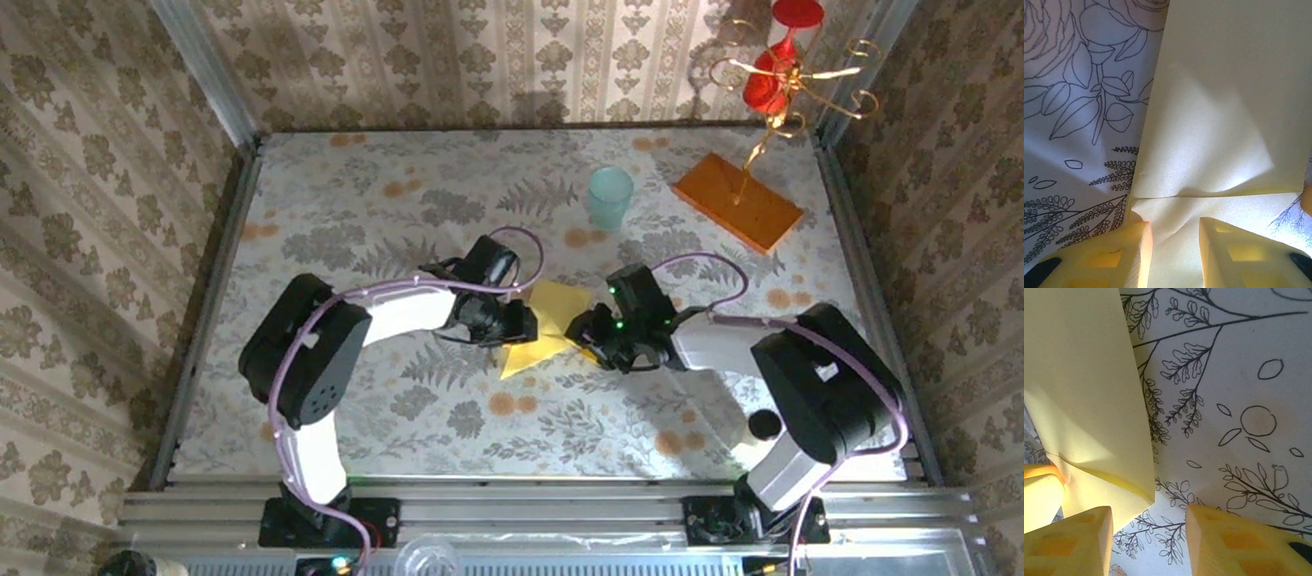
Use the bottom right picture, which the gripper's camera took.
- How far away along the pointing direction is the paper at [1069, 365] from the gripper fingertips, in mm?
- Roughly 35 millimetres.
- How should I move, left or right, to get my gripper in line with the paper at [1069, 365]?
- Left.
